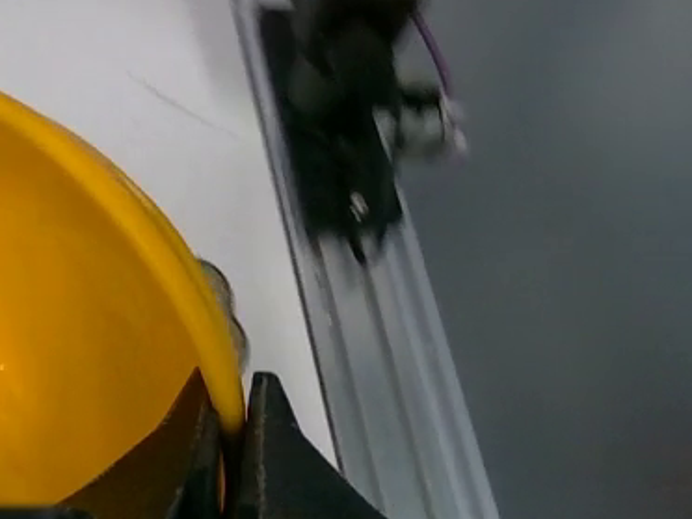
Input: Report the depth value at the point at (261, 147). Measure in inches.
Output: 19.7
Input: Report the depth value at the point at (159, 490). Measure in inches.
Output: 3.2
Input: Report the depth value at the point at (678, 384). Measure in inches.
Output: 20.3
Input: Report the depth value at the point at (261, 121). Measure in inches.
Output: 20.2
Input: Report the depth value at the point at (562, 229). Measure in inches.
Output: 21.5
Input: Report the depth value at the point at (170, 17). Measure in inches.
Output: 20.8
